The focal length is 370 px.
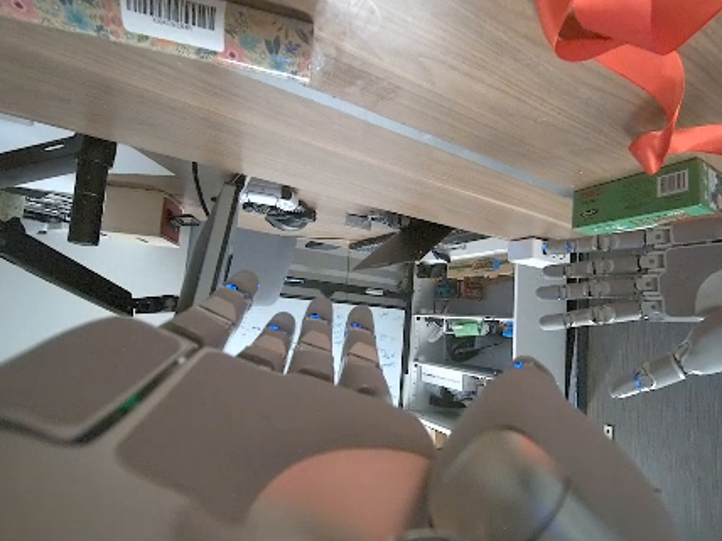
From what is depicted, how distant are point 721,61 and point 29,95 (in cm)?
63.9

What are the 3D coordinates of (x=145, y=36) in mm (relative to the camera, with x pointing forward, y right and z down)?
(258, -138, -140)

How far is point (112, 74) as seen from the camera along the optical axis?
373 millimetres

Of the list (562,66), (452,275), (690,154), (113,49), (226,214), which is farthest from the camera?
(452,275)

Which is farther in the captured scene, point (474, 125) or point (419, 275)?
point (419, 275)

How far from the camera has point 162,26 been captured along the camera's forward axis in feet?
0.83

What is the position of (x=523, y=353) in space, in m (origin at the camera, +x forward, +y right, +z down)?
(1.787, 0.813, 0.380)

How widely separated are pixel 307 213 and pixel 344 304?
1280mm

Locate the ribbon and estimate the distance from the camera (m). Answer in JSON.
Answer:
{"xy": [662, 76], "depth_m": 0.280}

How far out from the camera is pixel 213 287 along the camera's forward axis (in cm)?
57.9

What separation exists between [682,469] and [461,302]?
1284 mm

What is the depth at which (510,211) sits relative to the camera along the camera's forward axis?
25.13 inches

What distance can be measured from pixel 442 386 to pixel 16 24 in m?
2.39

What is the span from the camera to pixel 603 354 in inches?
70.45

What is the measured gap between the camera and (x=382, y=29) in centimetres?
27.9

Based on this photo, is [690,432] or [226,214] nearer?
[226,214]

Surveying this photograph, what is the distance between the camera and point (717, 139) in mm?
348

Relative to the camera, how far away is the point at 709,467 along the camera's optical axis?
4.501 ft
